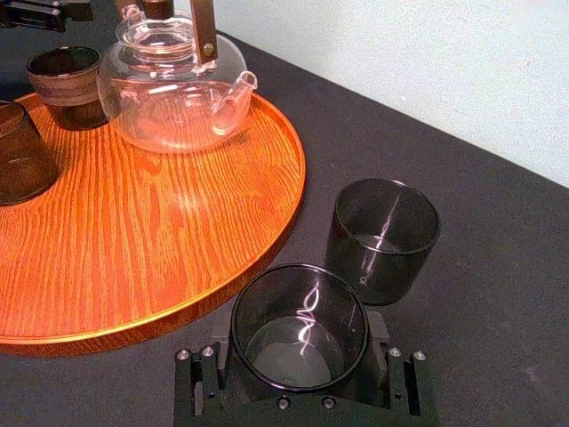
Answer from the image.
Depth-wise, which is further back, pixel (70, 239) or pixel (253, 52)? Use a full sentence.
Of the pair pixel (70, 239) and pixel (253, 52), the one farther out is pixel (253, 52).
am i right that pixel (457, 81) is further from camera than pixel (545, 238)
Yes
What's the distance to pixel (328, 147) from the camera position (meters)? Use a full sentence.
From the viewpoint of this photo, pixel (328, 147) is 0.36 metres away.
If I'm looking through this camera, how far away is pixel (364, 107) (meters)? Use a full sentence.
Pixel (364, 107) is at a depth of 0.42 metres.
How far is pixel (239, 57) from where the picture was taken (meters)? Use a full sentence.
The distance from the camera to pixel (239, 57) is 0.33 metres.
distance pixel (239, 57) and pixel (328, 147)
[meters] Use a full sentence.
Measured point to point, pixel (239, 57) and pixel (328, 147) are 0.12 metres apart.
